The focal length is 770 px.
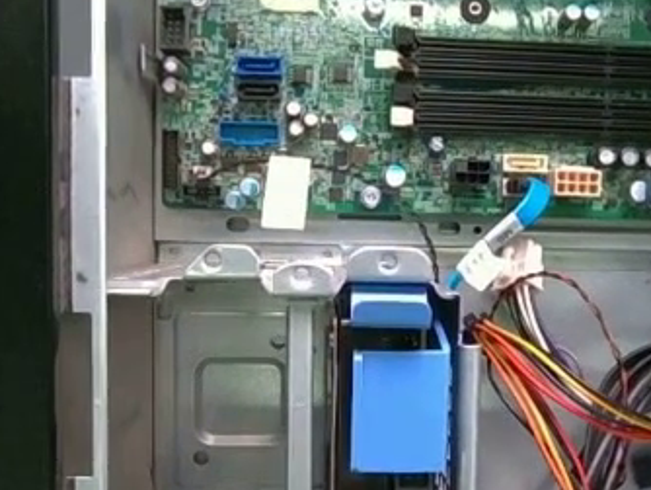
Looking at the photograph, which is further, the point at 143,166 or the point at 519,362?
the point at 143,166

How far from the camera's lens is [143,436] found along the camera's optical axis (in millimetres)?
296

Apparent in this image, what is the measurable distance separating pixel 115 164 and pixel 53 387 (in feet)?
0.400

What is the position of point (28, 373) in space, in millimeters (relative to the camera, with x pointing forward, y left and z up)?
(147, 55, -24)

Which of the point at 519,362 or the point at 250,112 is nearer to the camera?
the point at 519,362

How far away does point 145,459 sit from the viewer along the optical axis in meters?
0.296

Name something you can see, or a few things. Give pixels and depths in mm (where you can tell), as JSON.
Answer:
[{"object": "dark blue-railed disk", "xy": [398, 424], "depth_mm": 163}, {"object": "orange cables", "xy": [560, 428]}]

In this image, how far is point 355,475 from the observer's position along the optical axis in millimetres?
167

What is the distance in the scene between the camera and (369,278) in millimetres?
162

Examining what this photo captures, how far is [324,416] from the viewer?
0.560ft

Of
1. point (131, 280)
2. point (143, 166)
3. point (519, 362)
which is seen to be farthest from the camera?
point (143, 166)

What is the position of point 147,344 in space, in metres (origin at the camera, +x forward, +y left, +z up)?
(0.306, 0.069, -0.039)

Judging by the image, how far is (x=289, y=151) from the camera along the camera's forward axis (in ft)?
0.992

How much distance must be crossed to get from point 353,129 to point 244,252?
148 millimetres

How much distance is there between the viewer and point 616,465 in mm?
262

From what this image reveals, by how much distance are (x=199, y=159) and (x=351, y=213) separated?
0.204ft

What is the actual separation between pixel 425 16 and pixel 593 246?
0.116 metres

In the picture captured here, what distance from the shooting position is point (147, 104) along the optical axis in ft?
0.971
